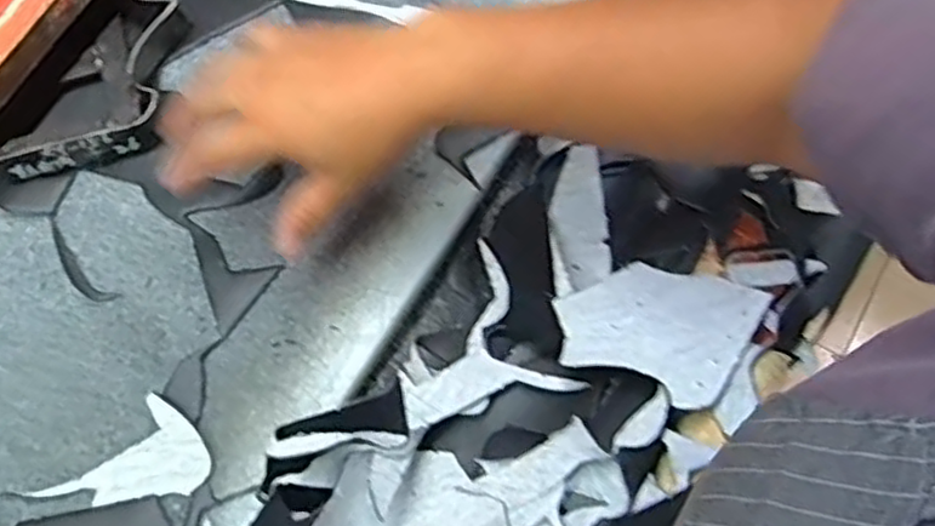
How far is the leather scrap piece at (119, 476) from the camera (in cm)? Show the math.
Opposite edges: (25, 496), (155, 393)
Actual size ≈ 9.5 cm
Size in pixels = sqrt((155 - 25)^2 + (496 - 393)^2) = 166 px
Focal length ≈ 780 px
Depth = focal length * actual size / size in pixels = 780 * 9.5 / 166 = 44.6 cm
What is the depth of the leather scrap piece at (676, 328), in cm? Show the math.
Opposite edges: (554, 300), (735, 368)
Actual size ≈ 11.8 cm
Size in pixels = sqrt((735 - 554)^2 + (368 - 300)^2) = 193 px
Depth = focal length * actual size / size in pixels = 780 * 11.8 / 193 = 47.7 cm
